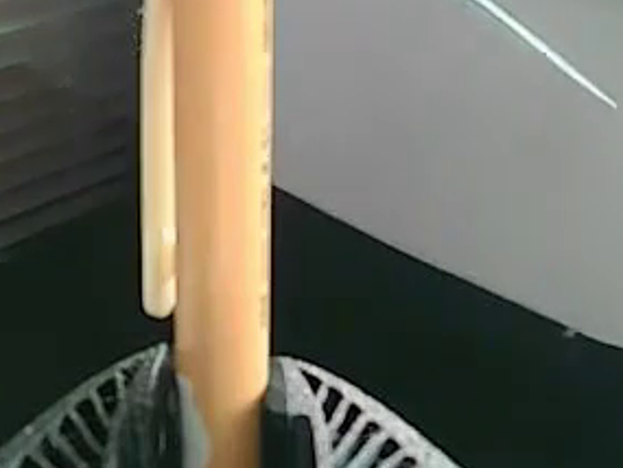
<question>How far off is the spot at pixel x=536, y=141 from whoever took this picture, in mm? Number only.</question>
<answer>481</answer>
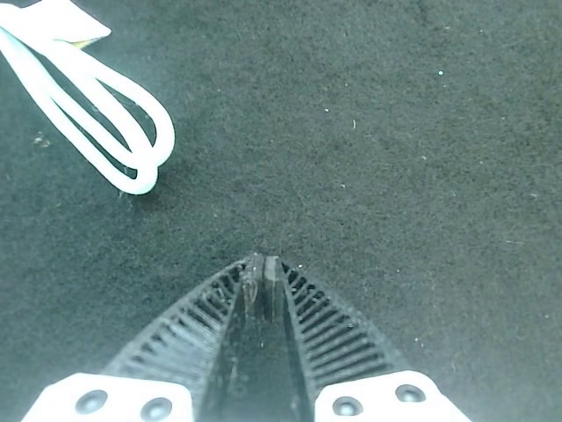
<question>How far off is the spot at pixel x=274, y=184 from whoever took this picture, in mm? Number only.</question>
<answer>163</answer>
